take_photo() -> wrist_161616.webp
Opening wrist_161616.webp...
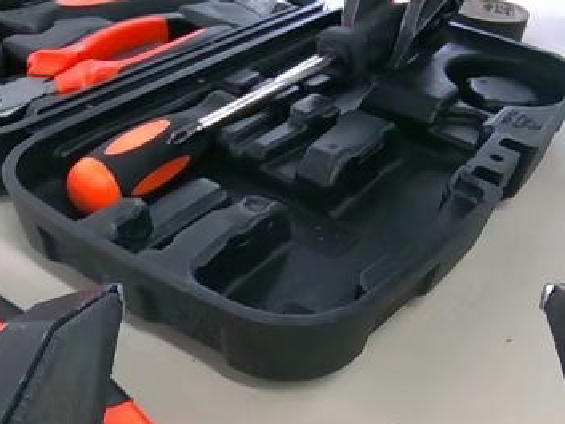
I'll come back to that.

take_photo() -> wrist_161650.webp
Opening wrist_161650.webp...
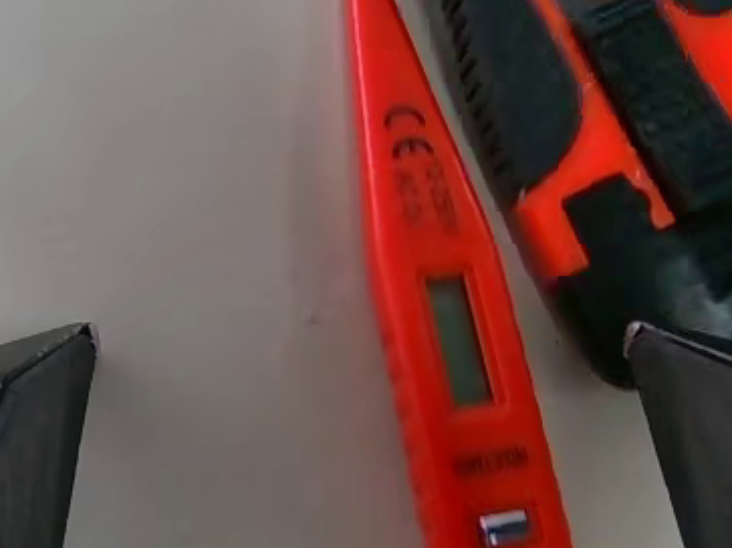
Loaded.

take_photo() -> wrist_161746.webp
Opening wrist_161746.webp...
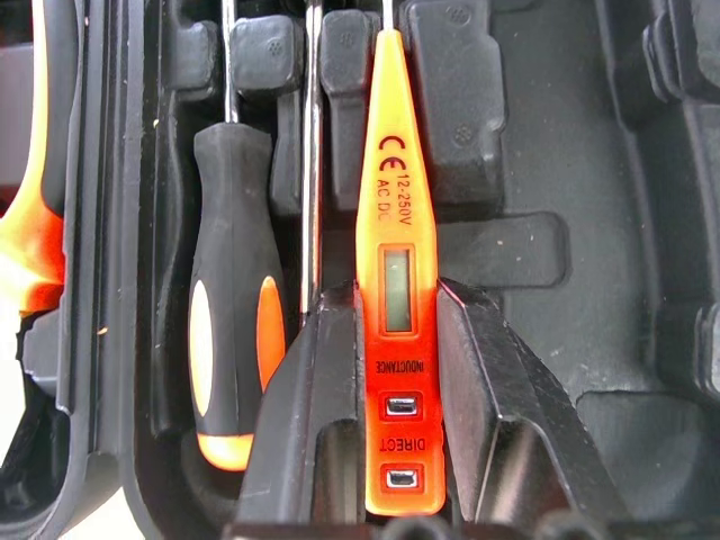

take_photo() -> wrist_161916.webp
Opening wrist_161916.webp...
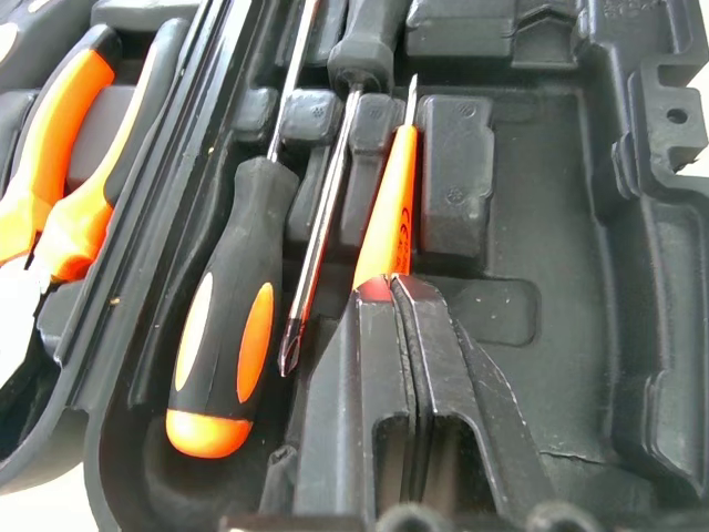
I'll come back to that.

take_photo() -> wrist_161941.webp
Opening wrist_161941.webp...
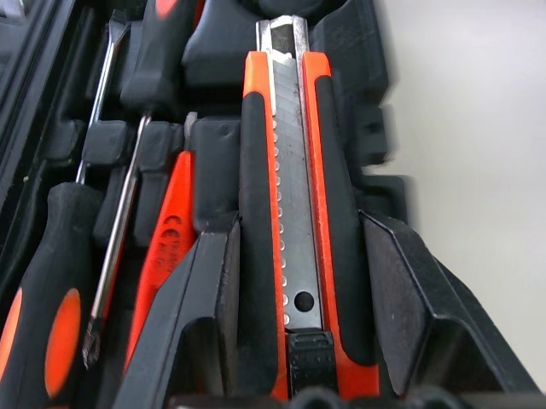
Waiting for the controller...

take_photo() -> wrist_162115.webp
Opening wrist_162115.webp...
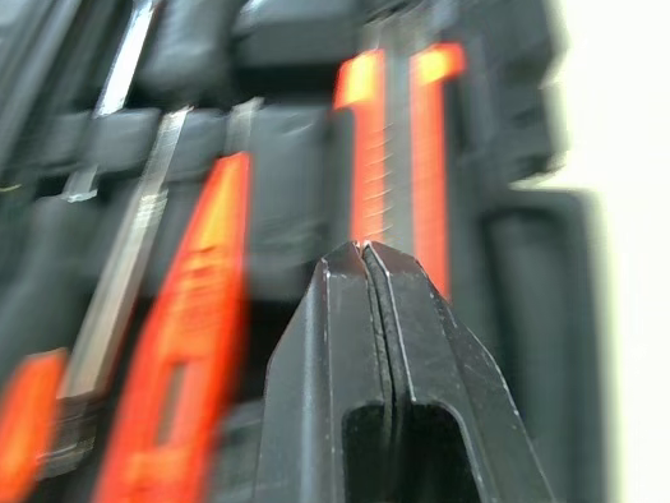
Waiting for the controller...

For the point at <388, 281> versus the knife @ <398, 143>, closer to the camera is the point at <388, 281>.
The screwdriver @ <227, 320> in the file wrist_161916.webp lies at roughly 11.0 centimeters from the camera.
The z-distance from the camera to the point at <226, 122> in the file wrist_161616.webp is 25.6 centimeters.
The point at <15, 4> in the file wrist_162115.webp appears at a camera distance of 16.3 centimeters.
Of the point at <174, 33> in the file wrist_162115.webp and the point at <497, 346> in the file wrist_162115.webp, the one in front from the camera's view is the point at <497, 346> in the file wrist_162115.webp.
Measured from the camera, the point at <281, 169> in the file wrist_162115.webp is 11.7 centimeters away.
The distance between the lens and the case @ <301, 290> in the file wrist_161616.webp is 20.2 centimeters.
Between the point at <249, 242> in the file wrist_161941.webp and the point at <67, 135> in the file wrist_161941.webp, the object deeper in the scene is the point at <67, 135> in the file wrist_161941.webp.
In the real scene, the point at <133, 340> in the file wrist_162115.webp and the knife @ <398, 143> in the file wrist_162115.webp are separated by 7.6 centimeters, point to point.
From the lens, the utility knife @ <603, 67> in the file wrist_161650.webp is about 10.8 centimeters away.
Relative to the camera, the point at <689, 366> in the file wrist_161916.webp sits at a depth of 9.3 centimeters.
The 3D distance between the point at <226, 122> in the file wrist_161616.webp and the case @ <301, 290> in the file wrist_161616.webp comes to 8.6 centimeters.
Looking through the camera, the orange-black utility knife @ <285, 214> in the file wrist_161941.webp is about 11.1 centimeters away.
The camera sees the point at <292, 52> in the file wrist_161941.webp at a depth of 13.4 centimeters.
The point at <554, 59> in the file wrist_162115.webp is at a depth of 11.3 centimeters.
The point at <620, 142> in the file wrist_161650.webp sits 10.7 centimeters from the camera.
